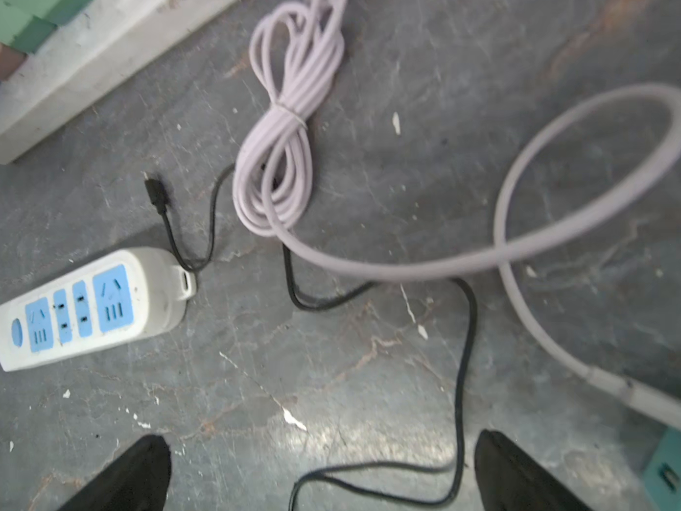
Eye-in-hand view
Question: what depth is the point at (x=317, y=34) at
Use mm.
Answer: 152 millimeters or so.

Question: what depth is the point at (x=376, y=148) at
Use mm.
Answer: 159 millimeters or so.

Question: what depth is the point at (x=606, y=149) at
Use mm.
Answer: 125 millimeters or so.

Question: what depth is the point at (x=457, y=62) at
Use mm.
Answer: 145 millimeters or so.

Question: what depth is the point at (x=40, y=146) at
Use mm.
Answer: 277 millimeters or so.

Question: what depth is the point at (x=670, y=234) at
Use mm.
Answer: 118 millimeters or so.

